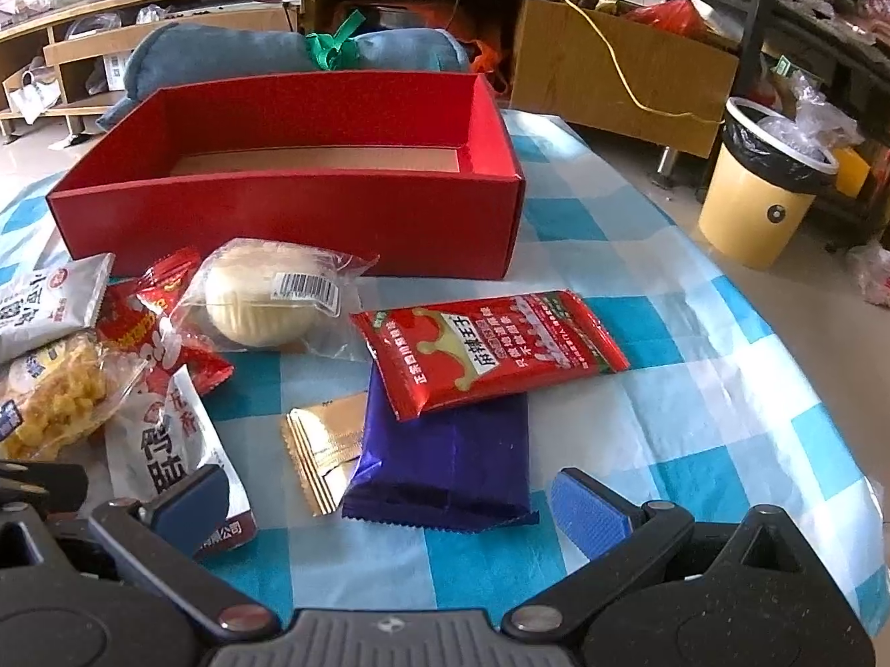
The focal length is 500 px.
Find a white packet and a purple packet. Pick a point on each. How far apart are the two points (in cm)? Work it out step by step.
White packet: at (35, 309), depth ≈ 21.9 cm
Purple packet: at (446, 468), depth ≈ 18.9 cm
Offset in the image plane ≈ 22.4 cm
Depth offset = 21.9 − 18.9 = 3.0 cm
Total distance = √(offset in the image plane² + depth offset²) = √(22.4² + 3.0²) = 22.6 cm
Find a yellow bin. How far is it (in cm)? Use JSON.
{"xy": [750, 216], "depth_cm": 72.0}
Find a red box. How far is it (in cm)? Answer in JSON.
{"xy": [431, 204], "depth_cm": 25.0}
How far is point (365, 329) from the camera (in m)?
0.221
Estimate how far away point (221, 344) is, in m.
0.233
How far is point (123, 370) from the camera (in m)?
0.220
